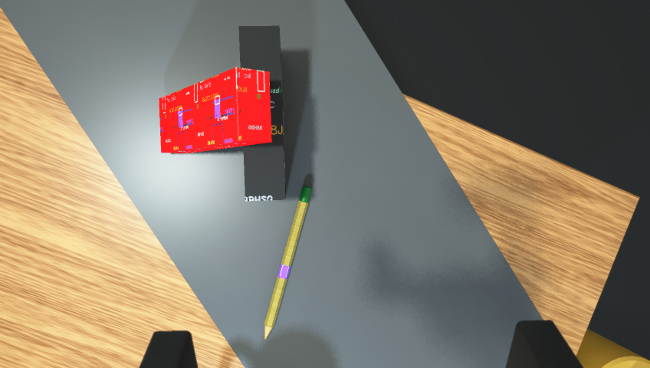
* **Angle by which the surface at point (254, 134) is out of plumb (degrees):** 54
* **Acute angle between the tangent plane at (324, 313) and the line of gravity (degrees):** 90
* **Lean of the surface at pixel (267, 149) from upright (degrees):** 90
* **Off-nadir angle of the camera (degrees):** 5
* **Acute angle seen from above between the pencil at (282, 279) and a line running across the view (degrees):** 74
